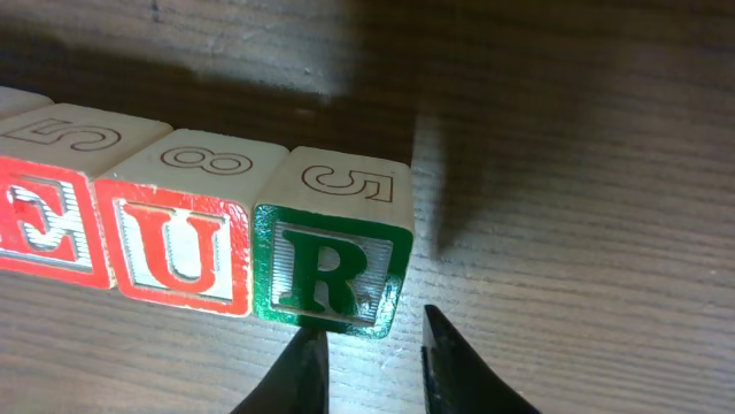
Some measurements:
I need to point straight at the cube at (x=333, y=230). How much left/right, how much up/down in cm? left 0.5 cm, then up 3.8 cm
